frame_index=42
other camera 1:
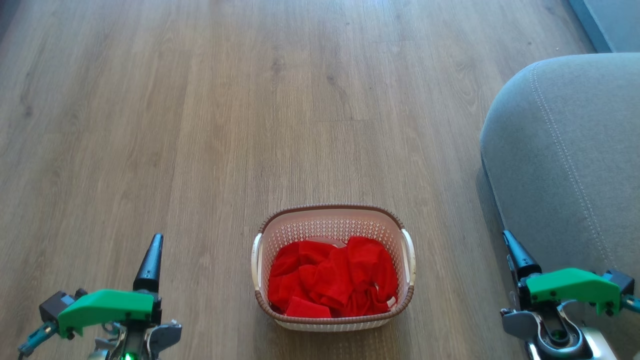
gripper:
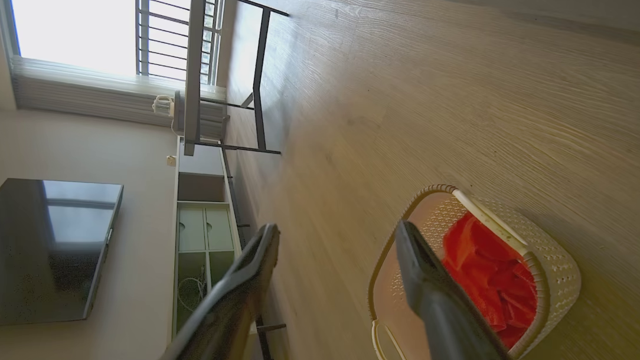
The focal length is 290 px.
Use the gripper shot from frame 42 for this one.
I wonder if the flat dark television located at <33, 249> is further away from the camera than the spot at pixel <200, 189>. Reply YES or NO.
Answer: NO
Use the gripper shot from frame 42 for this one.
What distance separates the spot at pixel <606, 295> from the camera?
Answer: Approximately 0.33 metres.
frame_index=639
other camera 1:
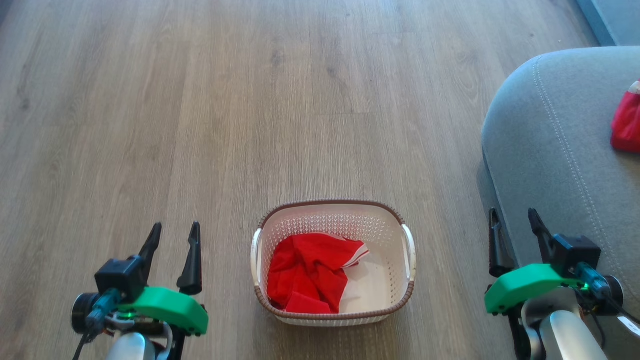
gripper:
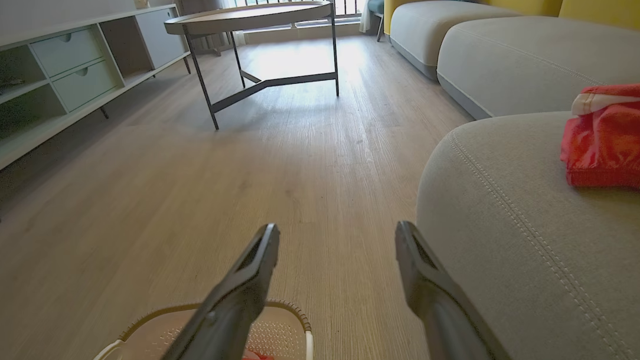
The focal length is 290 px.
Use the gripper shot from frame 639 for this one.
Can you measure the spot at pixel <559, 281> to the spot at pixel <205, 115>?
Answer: Straight line: 1.70 metres.
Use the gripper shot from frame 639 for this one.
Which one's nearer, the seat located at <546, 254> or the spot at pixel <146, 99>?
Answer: The seat located at <546, 254> is nearer the lens.
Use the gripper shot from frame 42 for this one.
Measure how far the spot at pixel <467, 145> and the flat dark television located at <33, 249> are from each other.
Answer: About 2.29 metres apart.
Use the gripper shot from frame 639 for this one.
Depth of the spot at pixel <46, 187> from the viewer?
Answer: The depth is 1.19 metres.
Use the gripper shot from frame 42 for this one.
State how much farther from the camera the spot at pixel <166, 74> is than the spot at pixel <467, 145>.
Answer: The spot at pixel <166, 74> sits 2.91 metres further back.
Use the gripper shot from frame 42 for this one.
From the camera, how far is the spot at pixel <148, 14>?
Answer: It's about 3.05 metres away.
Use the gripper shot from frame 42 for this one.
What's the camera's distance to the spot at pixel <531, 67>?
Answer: I'd estimate 0.43 metres.
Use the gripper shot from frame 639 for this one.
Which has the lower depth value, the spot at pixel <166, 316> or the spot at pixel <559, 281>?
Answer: The spot at pixel <559, 281>, I think.
